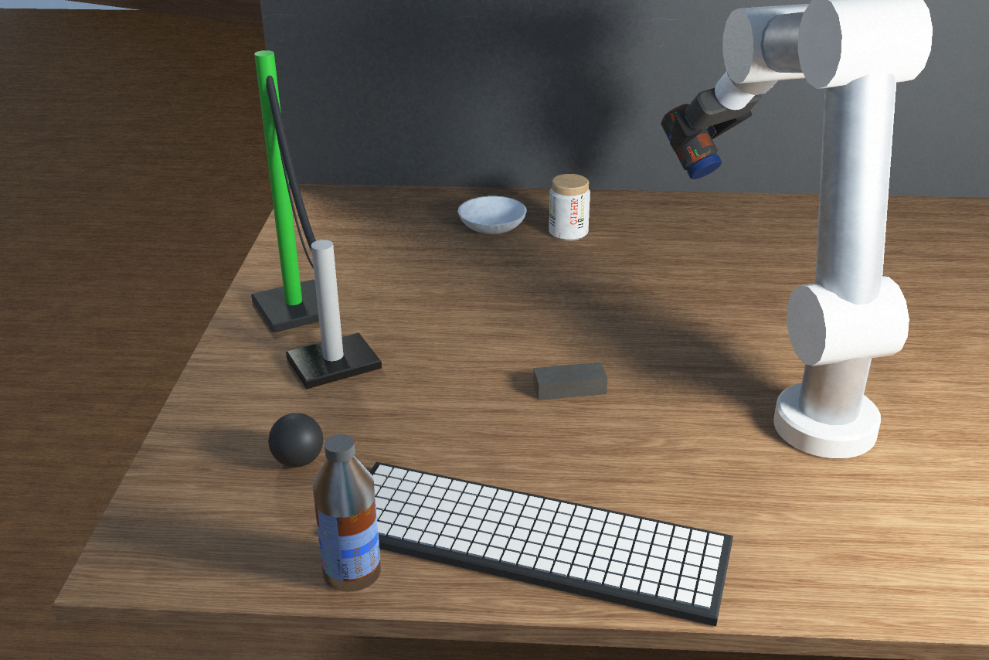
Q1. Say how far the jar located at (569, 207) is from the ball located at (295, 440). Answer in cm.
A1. 73 cm

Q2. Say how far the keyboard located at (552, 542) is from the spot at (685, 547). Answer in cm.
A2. 15 cm

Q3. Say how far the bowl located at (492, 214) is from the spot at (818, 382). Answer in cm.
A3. 78 cm

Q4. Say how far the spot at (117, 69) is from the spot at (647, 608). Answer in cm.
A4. 452 cm

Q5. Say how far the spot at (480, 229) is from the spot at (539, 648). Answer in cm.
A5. 78 cm

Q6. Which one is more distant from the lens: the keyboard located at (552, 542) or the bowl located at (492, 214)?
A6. the bowl

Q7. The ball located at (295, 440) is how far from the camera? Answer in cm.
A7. 127 cm

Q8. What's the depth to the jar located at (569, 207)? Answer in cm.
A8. 180 cm

